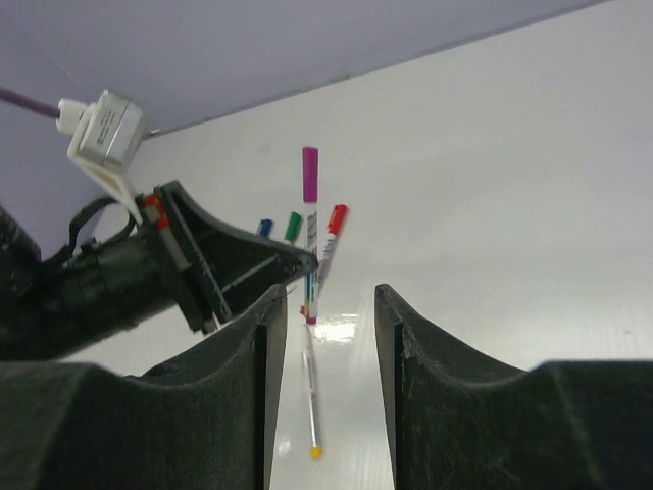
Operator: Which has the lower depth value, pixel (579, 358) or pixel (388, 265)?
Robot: pixel (579, 358)
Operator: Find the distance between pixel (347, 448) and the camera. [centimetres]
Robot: 34.5
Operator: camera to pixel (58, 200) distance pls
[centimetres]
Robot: 73.8
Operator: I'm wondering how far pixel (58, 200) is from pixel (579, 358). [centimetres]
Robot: 84.3
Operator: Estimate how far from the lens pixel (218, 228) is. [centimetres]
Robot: 26.8
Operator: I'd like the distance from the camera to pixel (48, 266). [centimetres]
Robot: 23.7
